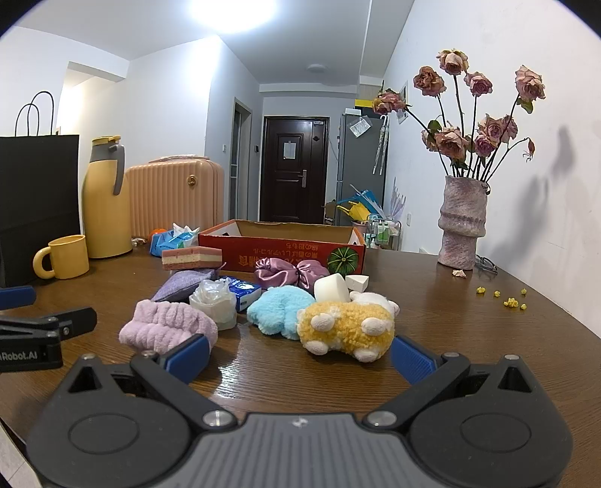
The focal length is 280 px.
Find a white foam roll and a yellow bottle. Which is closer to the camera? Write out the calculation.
White foam roll: pixel (330, 288), depth ≈ 33.9 cm
Yellow bottle: pixel (105, 192), depth ≈ 53.6 cm
Compare the depths: 33.9 < 53.6
Answer: white foam roll
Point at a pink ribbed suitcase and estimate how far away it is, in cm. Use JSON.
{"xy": [180, 190], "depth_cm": 69.3}
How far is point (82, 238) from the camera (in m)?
0.461
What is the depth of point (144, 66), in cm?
239.0
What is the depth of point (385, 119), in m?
2.779
